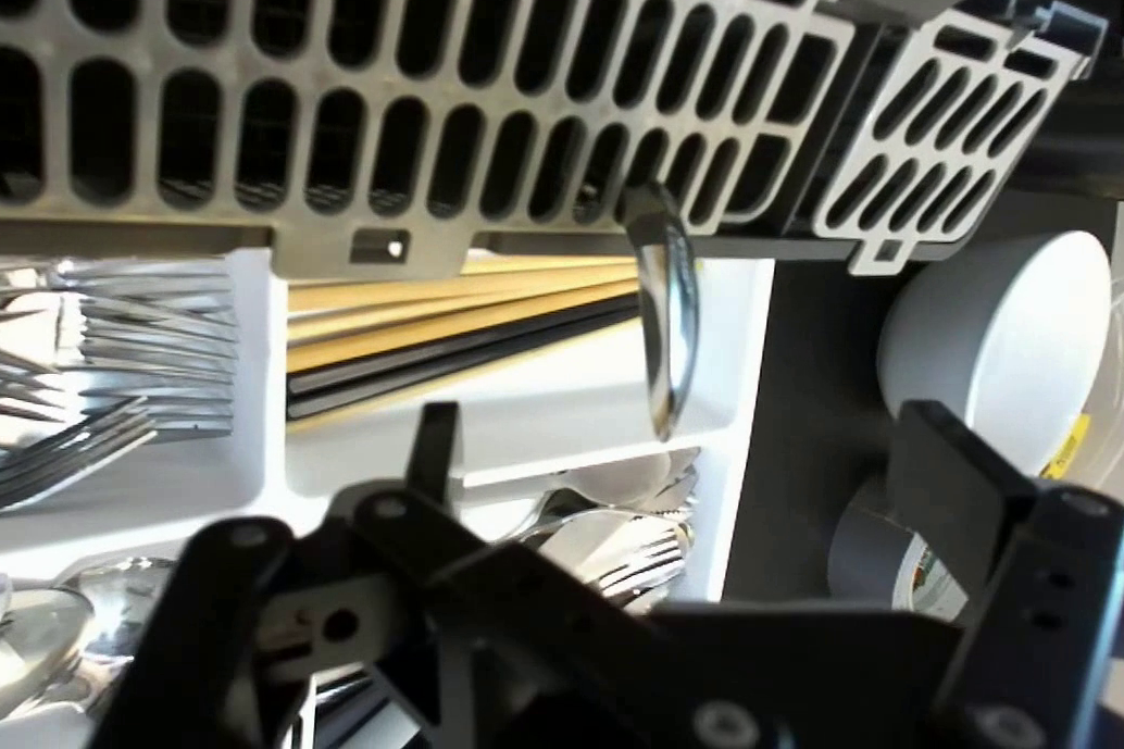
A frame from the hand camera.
What's the actual width across the shiny metal utensil near column 666, row 272? Tell me briefly.
I'd estimate 11 mm.

